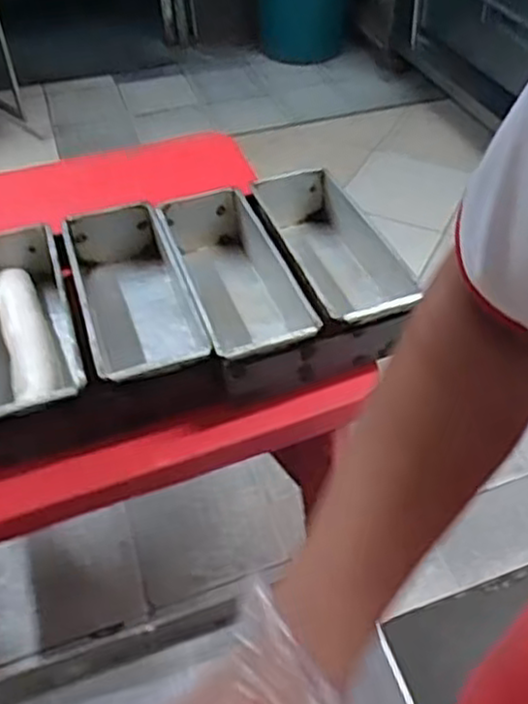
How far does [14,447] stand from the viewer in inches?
35.77

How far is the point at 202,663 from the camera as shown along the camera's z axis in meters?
0.553

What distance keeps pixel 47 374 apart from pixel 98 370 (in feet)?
0.304

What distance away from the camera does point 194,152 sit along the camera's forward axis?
166.3 centimetres

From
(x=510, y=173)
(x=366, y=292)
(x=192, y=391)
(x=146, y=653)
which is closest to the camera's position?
(x=510, y=173)

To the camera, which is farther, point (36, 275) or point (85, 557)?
point (85, 557)

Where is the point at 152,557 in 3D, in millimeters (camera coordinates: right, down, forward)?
(-232, 432, 1631)

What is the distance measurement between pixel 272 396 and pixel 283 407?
0.037m

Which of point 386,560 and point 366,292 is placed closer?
point 386,560

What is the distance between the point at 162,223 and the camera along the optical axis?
1.099m

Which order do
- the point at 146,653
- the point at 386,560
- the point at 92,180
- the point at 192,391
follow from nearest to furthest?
1. the point at 386,560
2. the point at 146,653
3. the point at 192,391
4. the point at 92,180

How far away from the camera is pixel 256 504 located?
1695 millimetres

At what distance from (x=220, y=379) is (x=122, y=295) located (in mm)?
288

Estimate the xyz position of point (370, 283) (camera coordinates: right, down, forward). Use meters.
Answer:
(0.159, -0.103, 1.081)

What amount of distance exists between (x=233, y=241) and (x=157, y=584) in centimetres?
79.5

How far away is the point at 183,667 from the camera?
55.4cm

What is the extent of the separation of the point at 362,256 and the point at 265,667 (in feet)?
2.721

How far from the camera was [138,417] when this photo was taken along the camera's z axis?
0.923 m

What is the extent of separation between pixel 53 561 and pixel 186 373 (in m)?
0.888

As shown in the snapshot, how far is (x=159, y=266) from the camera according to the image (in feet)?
3.864

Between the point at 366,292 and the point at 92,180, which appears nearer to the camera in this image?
the point at 366,292

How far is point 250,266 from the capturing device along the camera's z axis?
1.163 m

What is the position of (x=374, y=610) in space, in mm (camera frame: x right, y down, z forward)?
(59, 135, 394)
